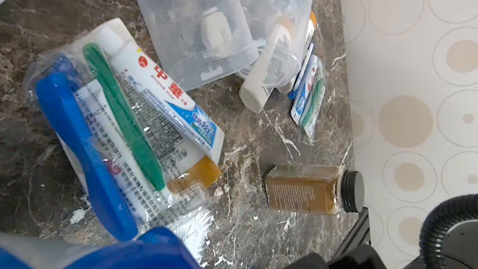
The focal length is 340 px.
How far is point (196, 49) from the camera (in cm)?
24.4
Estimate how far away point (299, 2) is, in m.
0.38
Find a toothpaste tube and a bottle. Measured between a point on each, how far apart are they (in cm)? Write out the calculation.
Toothpaste tube: pixel (131, 63), depth ≈ 19.3 cm
Bottle: pixel (316, 189), depth ≈ 37.4 cm
Difference across the image ≈ 18.1 cm
Depth difference = 37.4 − 19.3 = 18.1 cm
Distance = √(difference across the image² + depth difference²) = √(18.1² + 18.1²) = 25.6 cm
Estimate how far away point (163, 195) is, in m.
0.21
